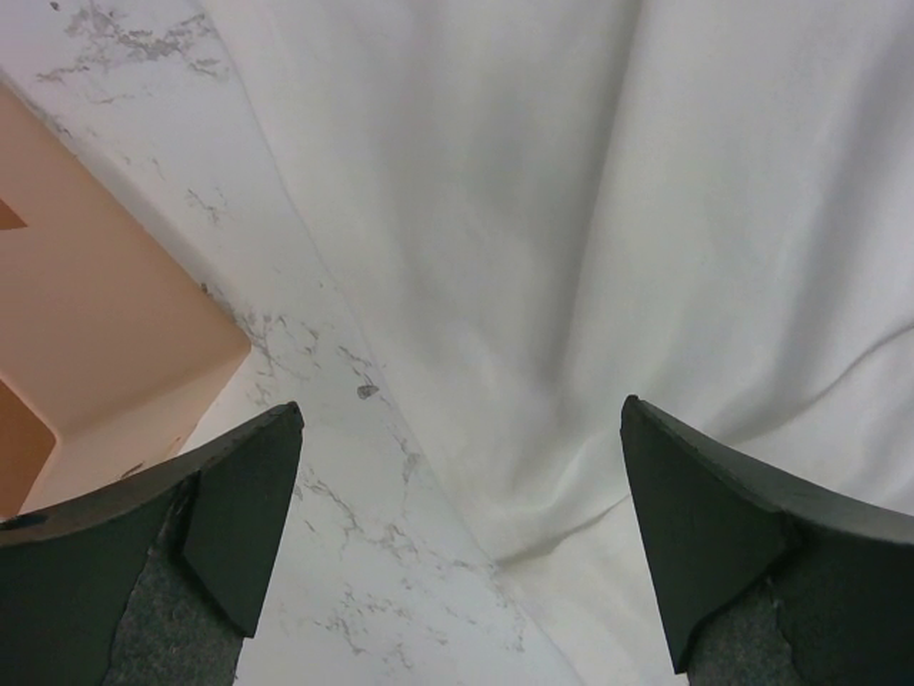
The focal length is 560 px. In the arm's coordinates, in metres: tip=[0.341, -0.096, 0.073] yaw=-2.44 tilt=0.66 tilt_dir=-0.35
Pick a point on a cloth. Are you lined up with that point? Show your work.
Cloth: at (573, 206)
Going straight down, the gripper lands at: (523, 346)
Error right in the picture ≈ 0.016 m
Error up in the picture ≈ 0.050 m
Picture right, in the arm's axes = (cos(yaw), sin(yaw)) = (cos(-2.44), sin(-2.44)) = (-0.764, -0.645)
Picture up, in the arm's axes = (-sin(yaw), cos(yaw)) = (0.645, -0.764)
Move = error right × picture right + error up × picture up = 0.016 × (-0.764, -0.645) + 0.050 × (0.645, -0.764) = (0.020, -0.049) m
New position = tip + move = (0.341, -0.096) + (0.020, -0.049) = (0.361, -0.145) m
Distance to move = √(0.020² + (-0.049)²) = 0.053 m
Lined up (within 0.02 m)? 0.053 ≥ 0.02, so no
